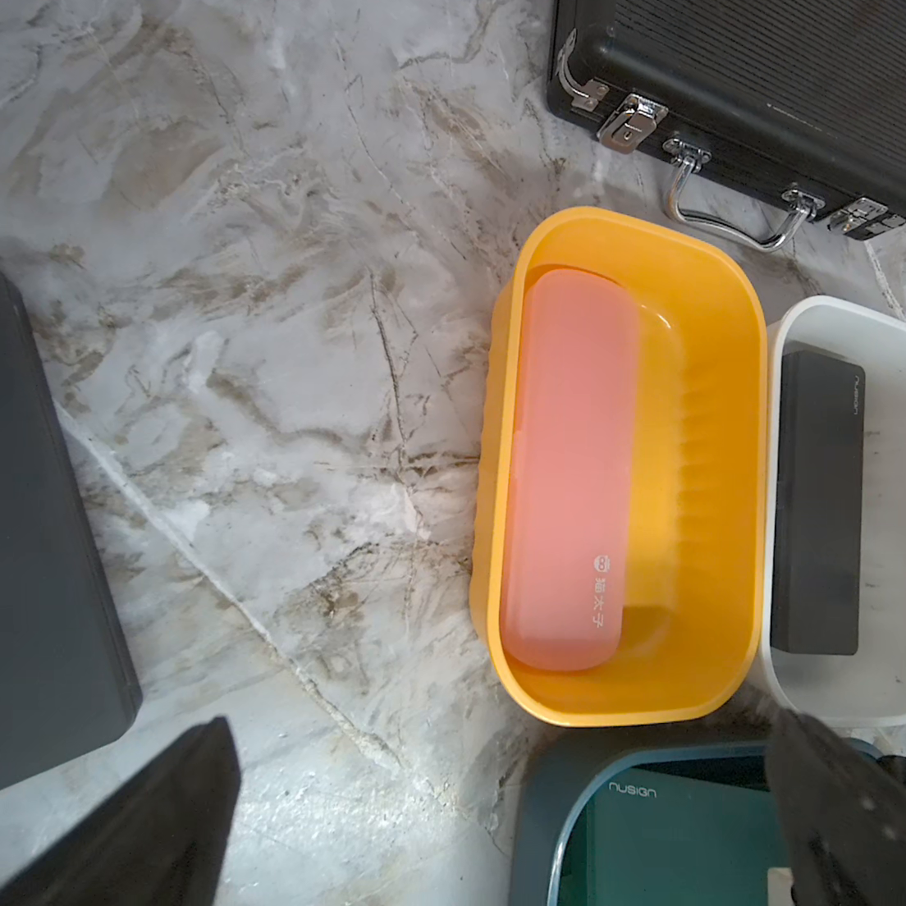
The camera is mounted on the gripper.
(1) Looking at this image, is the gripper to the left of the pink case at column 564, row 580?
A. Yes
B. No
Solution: A.
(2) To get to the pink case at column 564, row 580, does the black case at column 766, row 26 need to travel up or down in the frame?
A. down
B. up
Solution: A.
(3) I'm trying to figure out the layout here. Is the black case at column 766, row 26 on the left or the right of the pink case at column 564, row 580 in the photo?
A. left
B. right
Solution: B.
